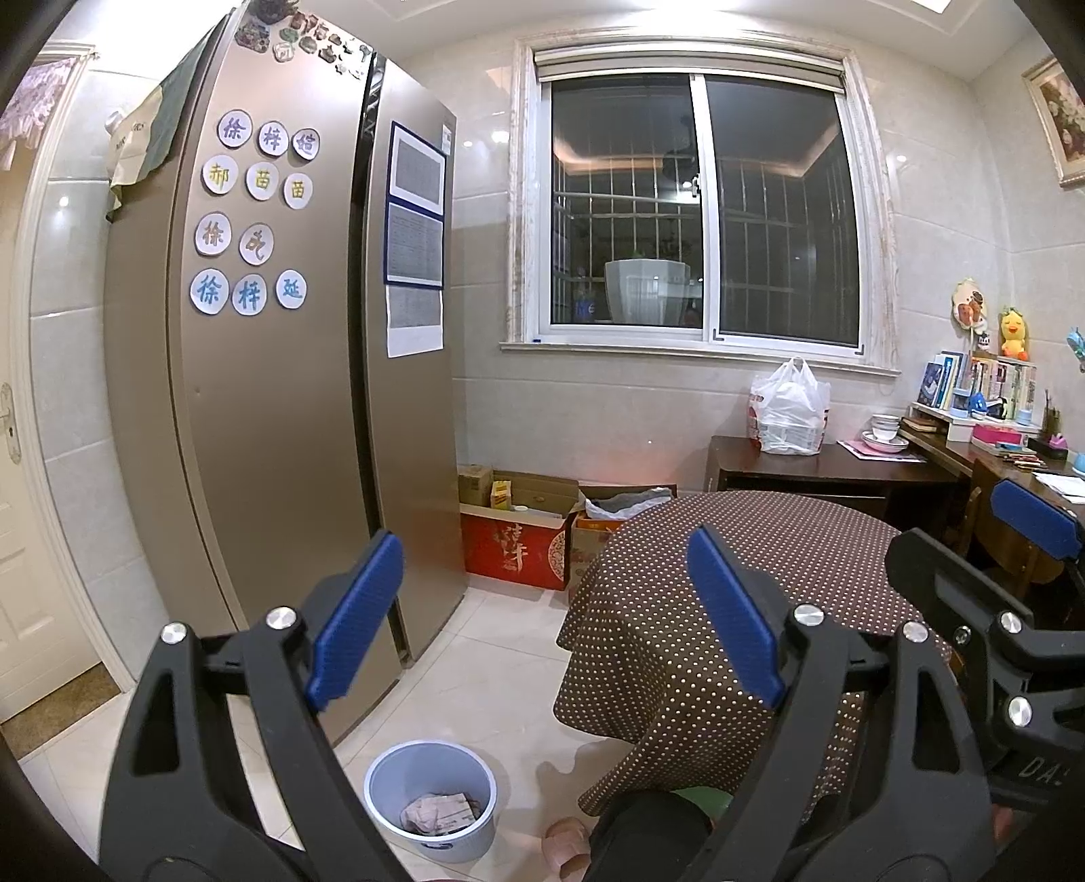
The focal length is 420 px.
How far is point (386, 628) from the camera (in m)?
1.00
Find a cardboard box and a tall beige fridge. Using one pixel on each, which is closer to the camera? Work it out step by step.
Cardboard box: pixel (514, 546), depth ≈ 158.1 cm
Tall beige fridge: pixel (280, 372), depth ≈ 66.5 cm
Depths: 66.5 < 158.1
Closer: tall beige fridge
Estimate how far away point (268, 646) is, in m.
0.06
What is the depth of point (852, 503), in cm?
98.2
